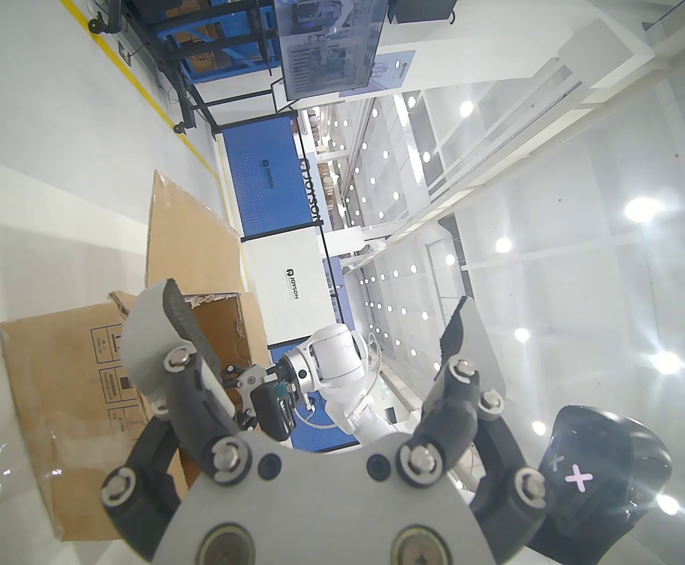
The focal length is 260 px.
The offset in depth of point x=587, y=74 relative to point x=371, y=8 is 2.2ft.
Of point x=208, y=178 and point x=98, y=234, the one in front from the camera's view is point x=98, y=234.
Seen from the camera, point x=529, y=37 lies at a depth of 7.8ft.
In the real scene, point x=208, y=178 and point x=529, y=37 are separated by 12.2ft, point to point.
